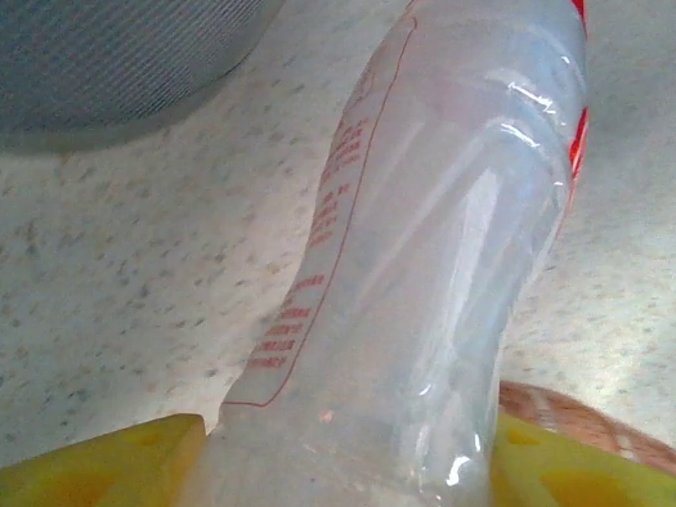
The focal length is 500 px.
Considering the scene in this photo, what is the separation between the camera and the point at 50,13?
0.112m

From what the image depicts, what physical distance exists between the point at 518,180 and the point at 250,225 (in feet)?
0.415

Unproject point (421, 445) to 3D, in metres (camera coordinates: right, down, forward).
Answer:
(0.010, 0.023, 0.060)

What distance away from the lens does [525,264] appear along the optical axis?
0.259ft

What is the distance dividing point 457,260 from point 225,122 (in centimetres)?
14.9

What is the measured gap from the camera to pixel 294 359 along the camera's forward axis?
0.221ft

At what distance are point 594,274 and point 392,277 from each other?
25.2cm

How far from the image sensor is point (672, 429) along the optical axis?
27.9 centimetres

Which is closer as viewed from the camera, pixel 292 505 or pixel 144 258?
pixel 292 505

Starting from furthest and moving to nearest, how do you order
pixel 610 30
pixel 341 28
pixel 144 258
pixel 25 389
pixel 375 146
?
pixel 610 30 → pixel 341 28 → pixel 144 258 → pixel 25 389 → pixel 375 146

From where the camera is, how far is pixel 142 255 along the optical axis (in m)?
0.168

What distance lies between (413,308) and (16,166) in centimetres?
14.8

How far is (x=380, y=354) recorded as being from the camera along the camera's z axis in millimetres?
65

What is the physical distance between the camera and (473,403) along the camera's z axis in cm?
6.6

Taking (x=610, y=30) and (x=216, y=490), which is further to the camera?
(x=610, y=30)

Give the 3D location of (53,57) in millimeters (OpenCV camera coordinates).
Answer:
(-69, -48, 119)

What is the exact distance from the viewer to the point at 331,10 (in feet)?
0.790

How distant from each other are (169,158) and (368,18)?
5.23 inches

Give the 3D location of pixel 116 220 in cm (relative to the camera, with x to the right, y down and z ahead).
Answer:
(-7.5, -1.1, 16.7)

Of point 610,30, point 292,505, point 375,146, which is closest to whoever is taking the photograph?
point 292,505

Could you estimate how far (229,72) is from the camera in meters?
0.204

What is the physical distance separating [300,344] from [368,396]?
0.040 feet

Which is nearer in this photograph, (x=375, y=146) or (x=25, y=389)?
(x=375, y=146)
